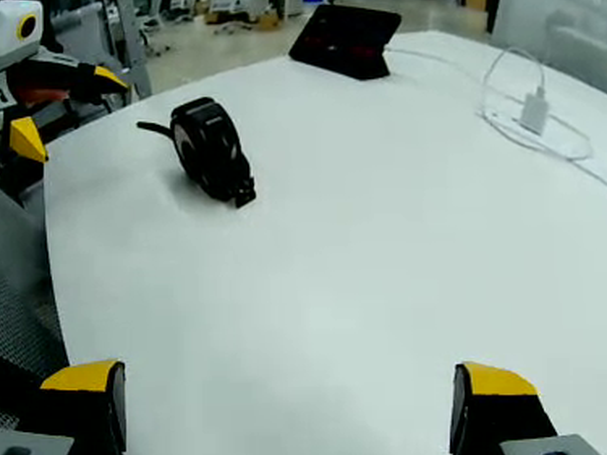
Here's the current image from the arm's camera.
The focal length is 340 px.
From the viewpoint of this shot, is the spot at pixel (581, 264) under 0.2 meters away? no
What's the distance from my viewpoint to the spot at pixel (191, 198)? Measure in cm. 32.0
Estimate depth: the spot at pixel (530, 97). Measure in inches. 15.8
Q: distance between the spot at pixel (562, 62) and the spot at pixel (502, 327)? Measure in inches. 41.4
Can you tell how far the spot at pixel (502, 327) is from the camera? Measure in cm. 21.2
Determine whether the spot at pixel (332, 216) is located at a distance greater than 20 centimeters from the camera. yes
